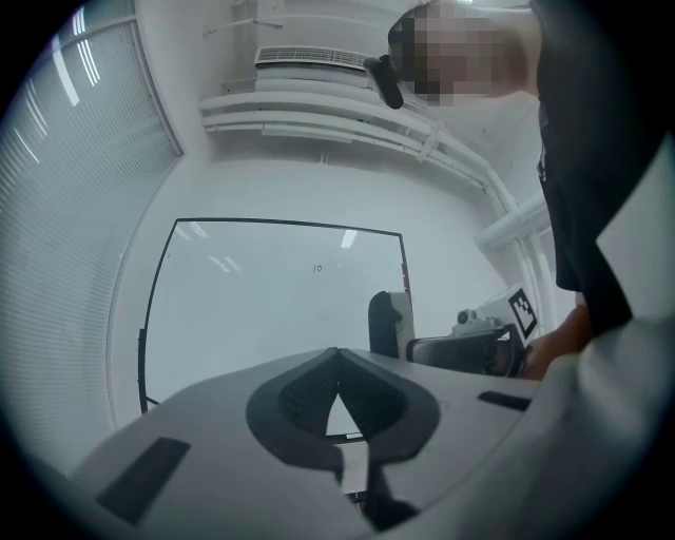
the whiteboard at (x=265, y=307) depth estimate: 22.9 in.
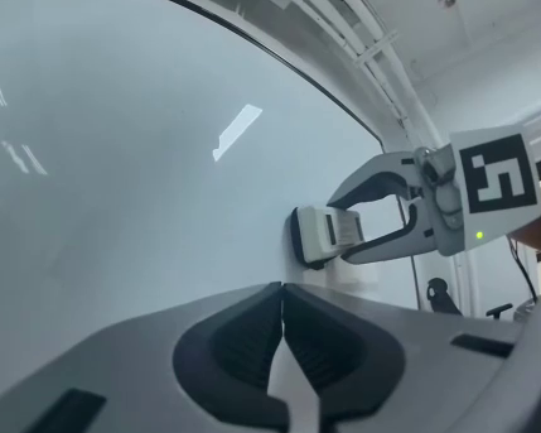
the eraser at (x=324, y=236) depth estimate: 6.7 in.
